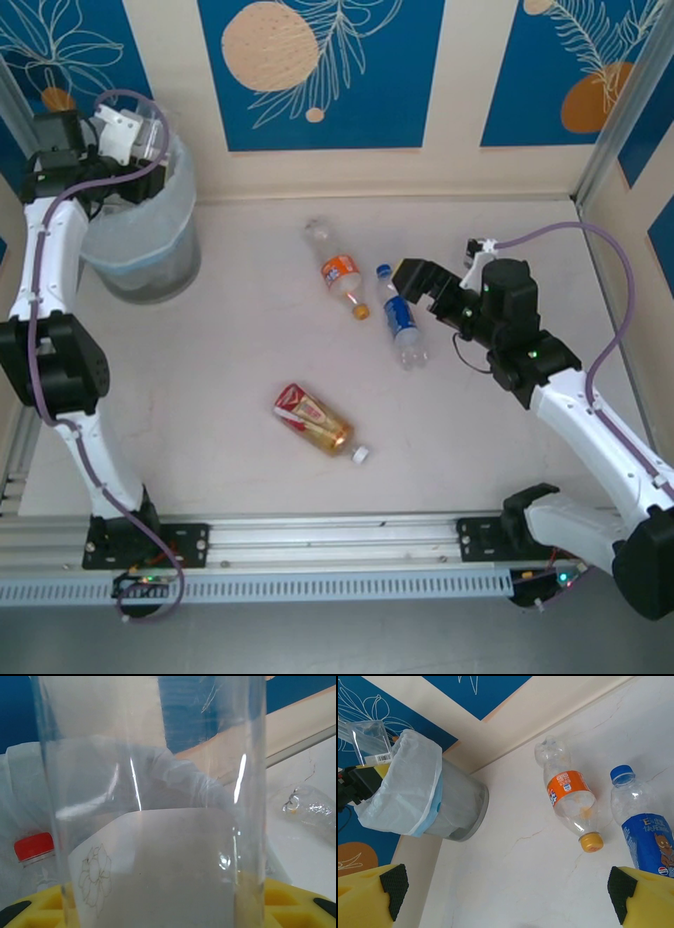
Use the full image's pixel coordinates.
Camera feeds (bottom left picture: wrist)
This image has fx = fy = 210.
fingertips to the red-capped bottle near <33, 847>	162 mm
